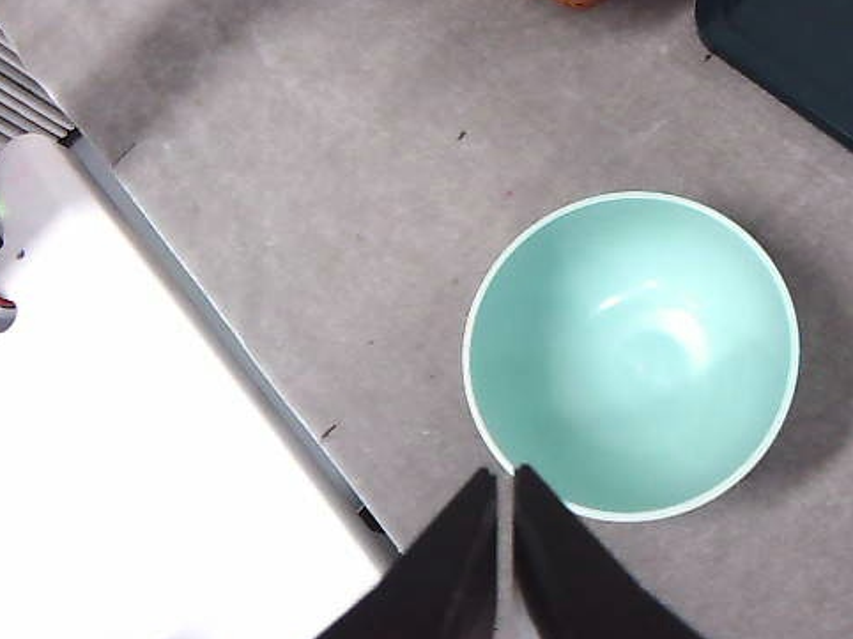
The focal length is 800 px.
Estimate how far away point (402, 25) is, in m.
0.429
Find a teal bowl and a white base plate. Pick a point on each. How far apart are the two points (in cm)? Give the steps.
Teal bowl: pixel (632, 354), depth ≈ 32.9 cm
White base plate: pixel (82, 466), depth ≈ 41.0 cm
Difference across the image ≈ 27.5 cm
Depth difference = 41.0 - 32.9 = 8.1 cm
Distance = √(difference across the image² + depth difference²) = √(27.5² + 8.1²) = 28.7 cm
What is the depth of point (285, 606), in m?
0.352
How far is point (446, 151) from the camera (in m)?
0.397
